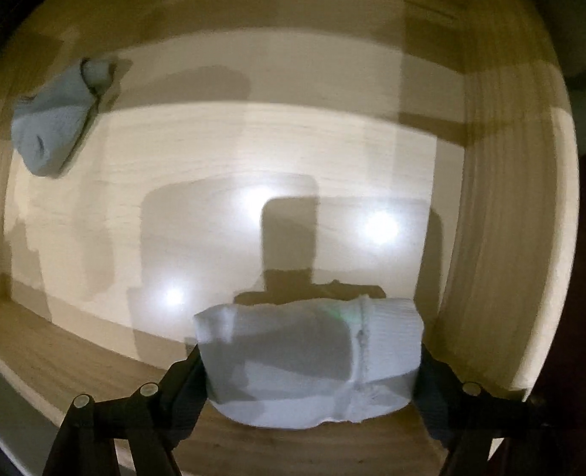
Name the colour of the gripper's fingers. black
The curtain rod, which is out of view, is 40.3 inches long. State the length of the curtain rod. 40.3 inches
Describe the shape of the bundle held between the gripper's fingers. a roughly rectangular roll
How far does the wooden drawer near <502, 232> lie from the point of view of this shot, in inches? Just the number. 3.4
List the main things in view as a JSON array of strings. ["wooden drawer", "rolled grey cloth", "small grey bundle", "black gripper fingers"]
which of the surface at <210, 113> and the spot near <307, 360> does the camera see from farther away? surface at <210, 113>
